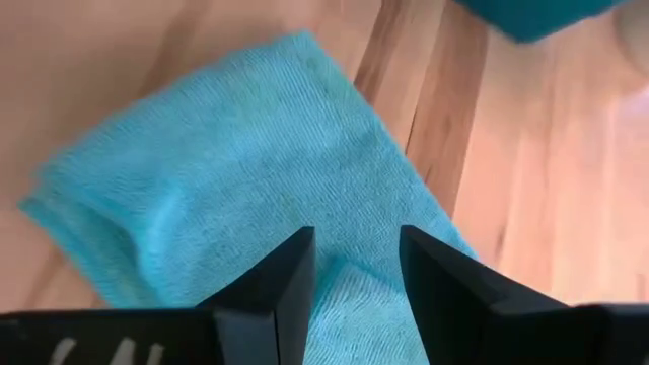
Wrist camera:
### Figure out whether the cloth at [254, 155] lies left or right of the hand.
Pretty sure it's left.

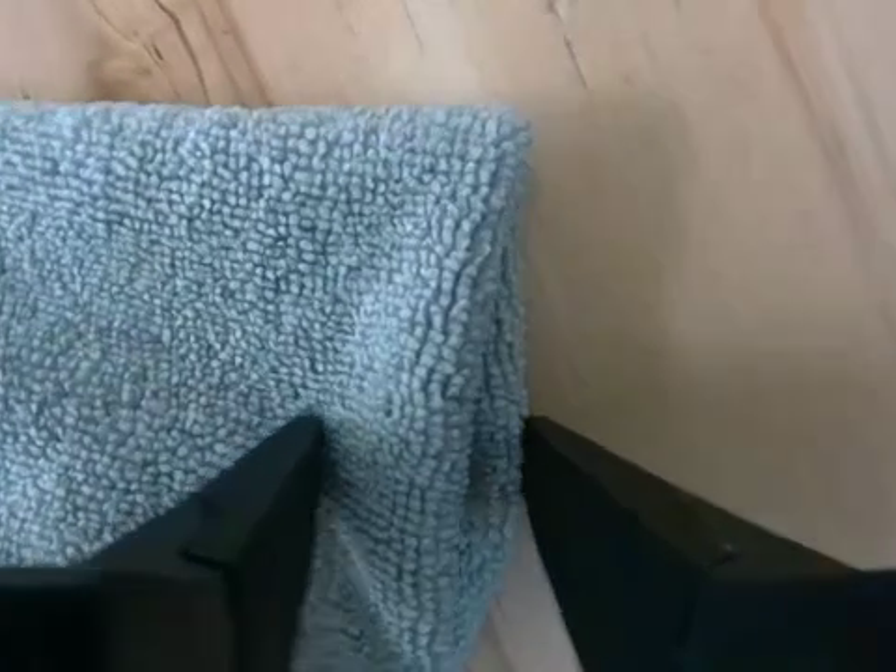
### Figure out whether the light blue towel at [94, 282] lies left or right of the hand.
Pretty sure it's left.

